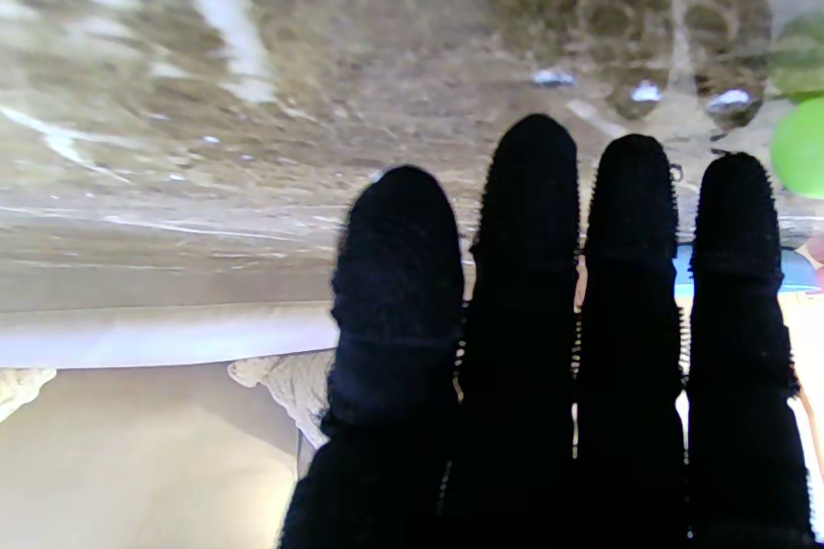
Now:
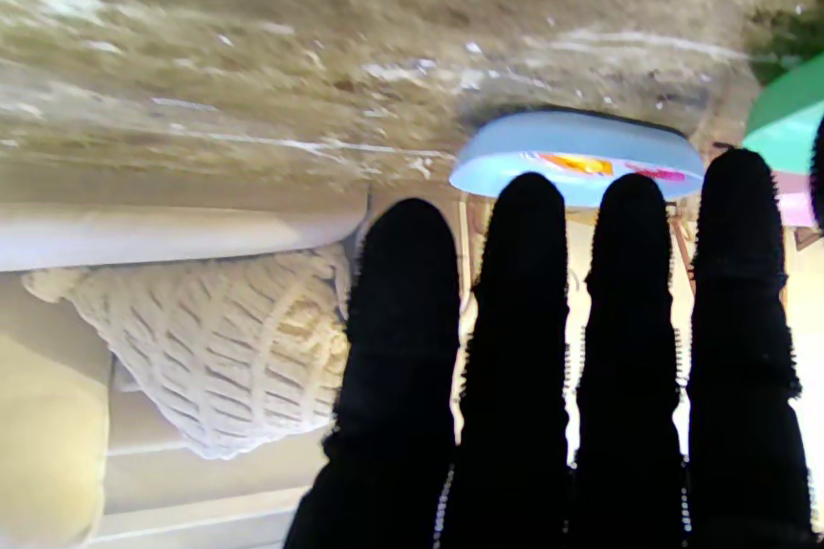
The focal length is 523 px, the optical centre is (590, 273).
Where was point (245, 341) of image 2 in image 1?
hidden
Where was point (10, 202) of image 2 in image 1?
[218, 305]
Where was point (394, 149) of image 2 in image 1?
hidden
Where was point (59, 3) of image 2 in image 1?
hidden
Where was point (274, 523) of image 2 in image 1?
out of view
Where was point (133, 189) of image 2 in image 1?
[310, 290]
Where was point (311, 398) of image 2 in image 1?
hidden
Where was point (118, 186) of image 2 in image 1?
[299, 288]
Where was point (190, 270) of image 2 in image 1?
hidden
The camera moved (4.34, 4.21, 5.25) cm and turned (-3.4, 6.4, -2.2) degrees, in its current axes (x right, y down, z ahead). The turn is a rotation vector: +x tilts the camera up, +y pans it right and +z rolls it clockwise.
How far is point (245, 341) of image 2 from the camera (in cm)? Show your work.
Match in image 1: hidden, so can't triangulate
Depth ≈ 43.6 cm
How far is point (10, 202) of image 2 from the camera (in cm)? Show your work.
Match in image 1: (218, 305)
Lens distortion: too large to triangulate
Depth ≈ 39.0 cm
